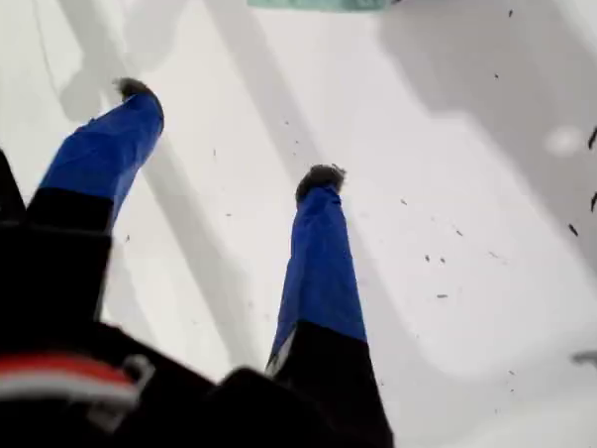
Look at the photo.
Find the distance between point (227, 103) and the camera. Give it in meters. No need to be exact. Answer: 0.37 meters
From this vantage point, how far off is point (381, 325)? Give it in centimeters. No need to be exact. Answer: 36 centimeters
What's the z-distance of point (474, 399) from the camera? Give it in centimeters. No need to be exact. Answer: 33 centimeters
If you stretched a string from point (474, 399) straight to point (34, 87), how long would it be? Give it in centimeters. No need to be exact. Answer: 55 centimeters
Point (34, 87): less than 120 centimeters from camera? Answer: yes
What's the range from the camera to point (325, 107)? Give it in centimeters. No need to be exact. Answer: 32 centimeters
